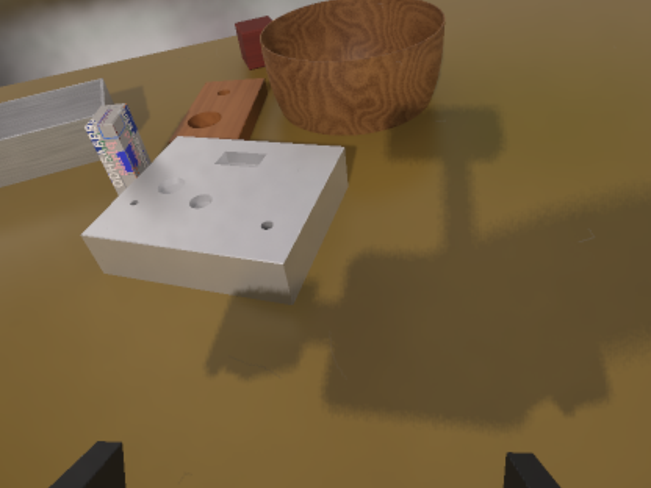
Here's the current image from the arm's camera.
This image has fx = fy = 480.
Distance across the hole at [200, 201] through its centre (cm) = 1.2
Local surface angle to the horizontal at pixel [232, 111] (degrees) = 0
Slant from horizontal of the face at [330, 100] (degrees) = 85
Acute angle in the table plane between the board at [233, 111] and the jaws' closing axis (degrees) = 86
